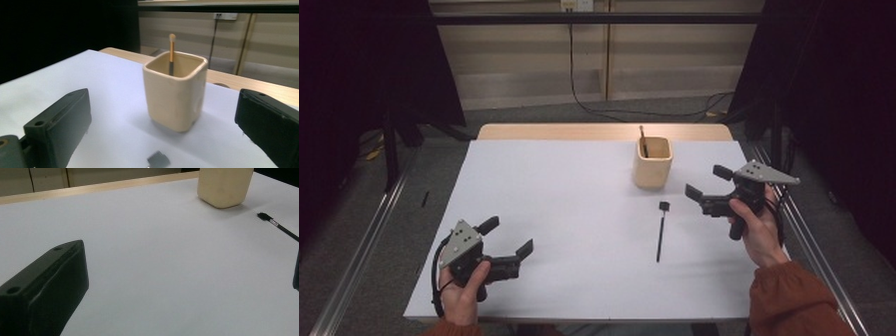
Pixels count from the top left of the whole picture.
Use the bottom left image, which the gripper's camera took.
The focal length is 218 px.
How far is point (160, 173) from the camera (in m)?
1.833
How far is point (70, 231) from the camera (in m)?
0.319
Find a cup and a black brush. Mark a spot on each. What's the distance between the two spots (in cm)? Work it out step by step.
Cup: pixel (226, 174), depth ≈ 38.9 cm
Black brush: pixel (280, 227), depth ≈ 38.7 cm
Gap in the image plane ≈ 13.5 cm
Depth gap = 38.9 - 38.7 = 0.2 cm
Distance = sqrt(gap in the image plane^2 + depth gap^2) = sqrt(13.5^2 + 0.2^2) = 13.5 cm
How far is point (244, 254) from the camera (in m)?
0.310
